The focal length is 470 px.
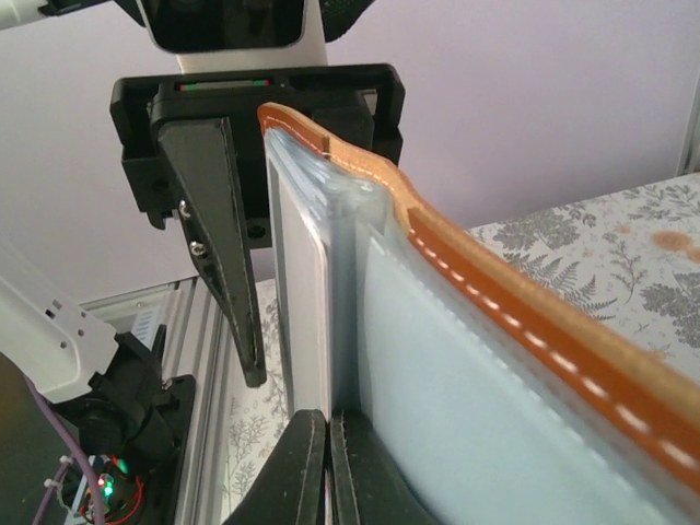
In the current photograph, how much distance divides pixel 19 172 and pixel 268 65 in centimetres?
60.6

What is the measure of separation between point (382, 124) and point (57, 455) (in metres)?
0.55

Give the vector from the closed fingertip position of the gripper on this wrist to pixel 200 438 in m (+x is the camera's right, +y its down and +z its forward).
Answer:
(-0.160, 0.157, 0.407)

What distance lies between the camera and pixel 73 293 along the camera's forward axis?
0.73 meters

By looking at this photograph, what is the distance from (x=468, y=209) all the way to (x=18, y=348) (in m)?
0.59

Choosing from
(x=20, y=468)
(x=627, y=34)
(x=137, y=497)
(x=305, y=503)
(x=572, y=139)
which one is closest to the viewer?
(x=305, y=503)

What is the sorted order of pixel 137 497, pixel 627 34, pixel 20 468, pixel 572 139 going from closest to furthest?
pixel 137 497
pixel 20 468
pixel 627 34
pixel 572 139

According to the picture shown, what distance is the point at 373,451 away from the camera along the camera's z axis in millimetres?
72

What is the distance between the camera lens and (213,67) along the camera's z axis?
0.16 meters

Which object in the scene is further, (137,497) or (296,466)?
(137,497)

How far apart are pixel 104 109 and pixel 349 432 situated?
619 mm

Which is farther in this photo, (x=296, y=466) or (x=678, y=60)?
(x=678, y=60)

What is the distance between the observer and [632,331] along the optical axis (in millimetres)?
492

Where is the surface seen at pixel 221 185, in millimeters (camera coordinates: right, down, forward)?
(-38, -23, 137)

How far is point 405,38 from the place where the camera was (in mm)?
566

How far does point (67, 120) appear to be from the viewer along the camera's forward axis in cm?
57.2

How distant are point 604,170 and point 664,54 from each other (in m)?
0.16

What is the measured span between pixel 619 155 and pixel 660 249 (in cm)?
18.5

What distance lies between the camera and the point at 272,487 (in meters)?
0.06

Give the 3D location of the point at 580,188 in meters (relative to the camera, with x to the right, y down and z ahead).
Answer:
(0.345, -0.111, 0.722)

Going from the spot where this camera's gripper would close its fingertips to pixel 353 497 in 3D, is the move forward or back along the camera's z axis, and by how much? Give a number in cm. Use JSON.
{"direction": "back", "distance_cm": 3.5}

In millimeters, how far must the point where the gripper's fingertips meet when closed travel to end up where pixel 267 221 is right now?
105

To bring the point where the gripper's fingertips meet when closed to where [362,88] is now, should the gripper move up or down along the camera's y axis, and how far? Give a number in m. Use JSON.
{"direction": "up", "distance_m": 0.098}

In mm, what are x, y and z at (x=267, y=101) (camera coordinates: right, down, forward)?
(-27, -52, 151)

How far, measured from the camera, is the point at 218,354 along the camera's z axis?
1.956 ft

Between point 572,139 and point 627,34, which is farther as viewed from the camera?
point 572,139

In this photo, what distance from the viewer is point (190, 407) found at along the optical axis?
526 mm
